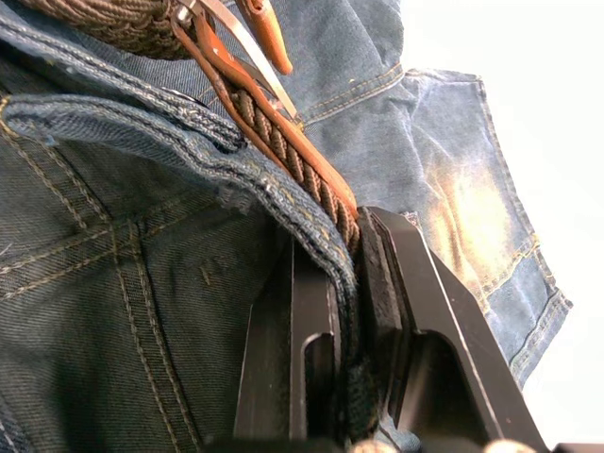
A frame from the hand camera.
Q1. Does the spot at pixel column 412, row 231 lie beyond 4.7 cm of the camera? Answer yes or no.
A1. yes

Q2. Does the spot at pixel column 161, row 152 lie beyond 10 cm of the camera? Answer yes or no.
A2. no

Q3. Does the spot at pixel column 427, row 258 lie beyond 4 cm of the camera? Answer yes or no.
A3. yes

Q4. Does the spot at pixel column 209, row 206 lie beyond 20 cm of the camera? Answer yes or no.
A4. no

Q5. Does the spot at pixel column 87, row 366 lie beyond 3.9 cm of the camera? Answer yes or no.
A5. yes

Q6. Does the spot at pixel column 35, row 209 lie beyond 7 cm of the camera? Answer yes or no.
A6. yes

